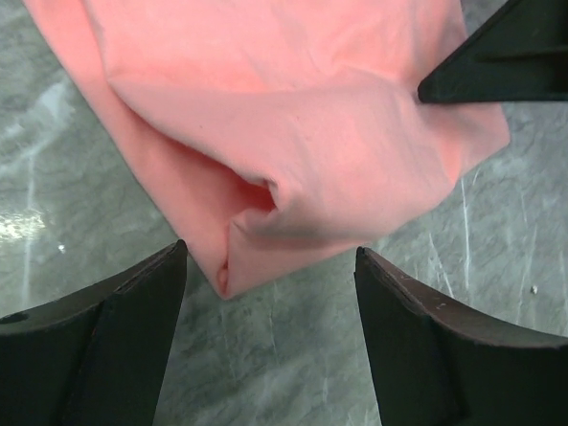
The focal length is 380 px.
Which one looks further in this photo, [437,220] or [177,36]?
[437,220]

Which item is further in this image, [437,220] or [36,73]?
[437,220]

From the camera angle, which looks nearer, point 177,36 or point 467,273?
point 177,36

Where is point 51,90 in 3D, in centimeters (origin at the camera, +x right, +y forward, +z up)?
(-9.6, 15.3, 5.1)

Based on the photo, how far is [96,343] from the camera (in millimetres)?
81

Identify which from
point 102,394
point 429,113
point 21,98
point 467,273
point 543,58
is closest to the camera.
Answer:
point 102,394

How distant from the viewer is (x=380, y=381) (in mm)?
111

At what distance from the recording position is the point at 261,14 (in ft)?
0.622

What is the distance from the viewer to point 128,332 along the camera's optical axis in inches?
3.81

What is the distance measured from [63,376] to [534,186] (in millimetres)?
362

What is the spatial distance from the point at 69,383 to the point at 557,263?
36.9cm

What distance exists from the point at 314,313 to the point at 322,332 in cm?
1.1

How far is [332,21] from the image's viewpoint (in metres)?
0.215

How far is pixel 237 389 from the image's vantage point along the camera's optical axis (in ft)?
0.562

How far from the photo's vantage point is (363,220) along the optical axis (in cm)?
17.1

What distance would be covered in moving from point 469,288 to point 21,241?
0.259 metres

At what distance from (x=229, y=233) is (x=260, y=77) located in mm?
78

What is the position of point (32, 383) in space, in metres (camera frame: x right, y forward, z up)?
(-0.041, 0.061, -0.028)

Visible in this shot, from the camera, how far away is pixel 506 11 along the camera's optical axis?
7.19 inches

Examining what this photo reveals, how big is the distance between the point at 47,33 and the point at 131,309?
12.6 centimetres

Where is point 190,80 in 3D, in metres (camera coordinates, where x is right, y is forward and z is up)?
(-0.041, 0.163, 0.058)

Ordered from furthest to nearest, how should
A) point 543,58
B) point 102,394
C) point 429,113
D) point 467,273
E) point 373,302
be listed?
1. point 467,273
2. point 429,113
3. point 543,58
4. point 373,302
5. point 102,394

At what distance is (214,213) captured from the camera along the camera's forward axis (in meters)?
0.171
